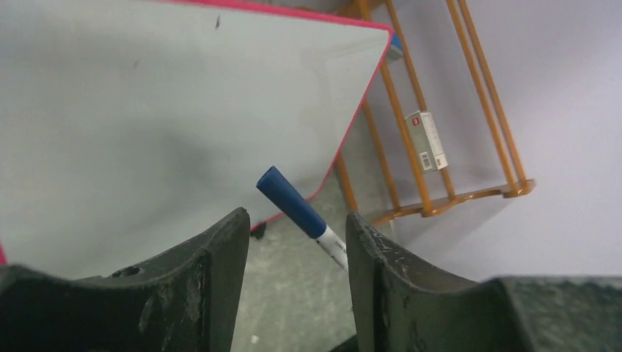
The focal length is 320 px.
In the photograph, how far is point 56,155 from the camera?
0.189 meters

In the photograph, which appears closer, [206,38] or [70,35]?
[70,35]

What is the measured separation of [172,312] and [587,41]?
2.444 ft

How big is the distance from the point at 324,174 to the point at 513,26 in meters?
0.479

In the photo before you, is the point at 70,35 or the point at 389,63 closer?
the point at 70,35

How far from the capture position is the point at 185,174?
281mm

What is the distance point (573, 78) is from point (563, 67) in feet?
0.081

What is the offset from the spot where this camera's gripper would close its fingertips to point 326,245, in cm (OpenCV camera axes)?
(1.4, 1.5, 0.4)

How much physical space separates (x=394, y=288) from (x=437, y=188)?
0.644 m

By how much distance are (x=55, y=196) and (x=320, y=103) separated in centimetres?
27.0

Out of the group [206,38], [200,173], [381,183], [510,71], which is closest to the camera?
[206,38]

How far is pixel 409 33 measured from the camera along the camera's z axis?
0.707 metres

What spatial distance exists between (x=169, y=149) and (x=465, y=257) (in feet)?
2.222

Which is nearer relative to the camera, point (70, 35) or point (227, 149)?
point (70, 35)

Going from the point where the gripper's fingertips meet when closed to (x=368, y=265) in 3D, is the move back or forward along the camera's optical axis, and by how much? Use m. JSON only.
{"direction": "back", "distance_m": 0.057}

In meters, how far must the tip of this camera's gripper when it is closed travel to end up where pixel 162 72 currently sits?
0.137

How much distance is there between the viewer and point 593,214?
549 mm

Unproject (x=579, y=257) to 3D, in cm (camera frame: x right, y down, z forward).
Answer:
(48.8, 14.4, 56.6)

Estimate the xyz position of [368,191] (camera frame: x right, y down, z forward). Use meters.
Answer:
(0.135, 0.030, 0.733)

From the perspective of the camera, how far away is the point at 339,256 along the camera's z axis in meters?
0.158

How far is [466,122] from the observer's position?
649 millimetres

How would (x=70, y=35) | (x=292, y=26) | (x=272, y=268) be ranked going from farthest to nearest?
(x=272, y=268)
(x=292, y=26)
(x=70, y=35)

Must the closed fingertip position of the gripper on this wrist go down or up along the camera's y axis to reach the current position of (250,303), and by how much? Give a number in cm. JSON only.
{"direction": "down", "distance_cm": 16.5}

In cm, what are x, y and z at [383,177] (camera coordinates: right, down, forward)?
(18.3, -0.2, 78.5)

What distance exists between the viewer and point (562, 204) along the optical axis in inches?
22.79

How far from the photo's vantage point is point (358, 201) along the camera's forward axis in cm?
69.7

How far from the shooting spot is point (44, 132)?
6.91 inches
